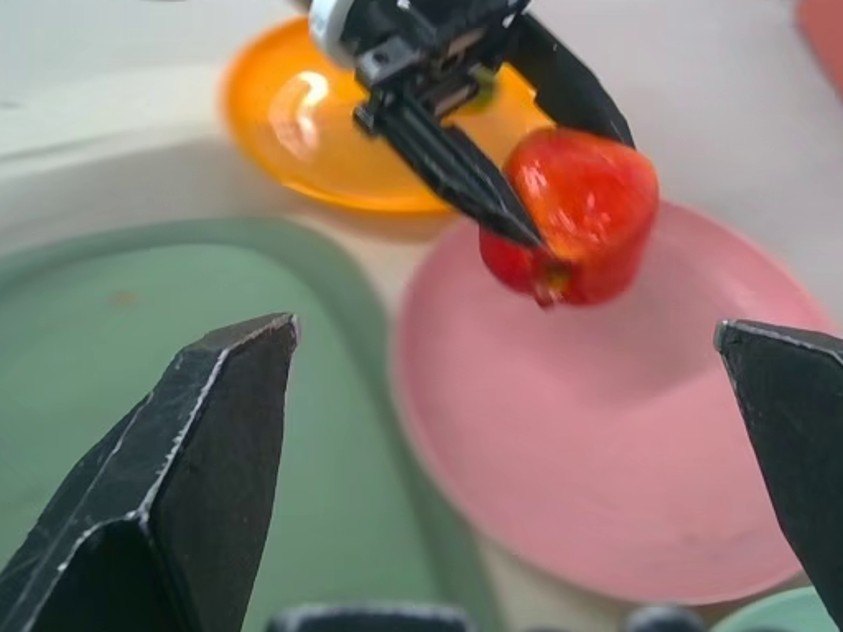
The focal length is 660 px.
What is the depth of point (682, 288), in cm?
31.8
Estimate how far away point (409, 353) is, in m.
0.264
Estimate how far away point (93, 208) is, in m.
0.319
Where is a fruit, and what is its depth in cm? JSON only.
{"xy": [588, 190], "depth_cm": 22.9}
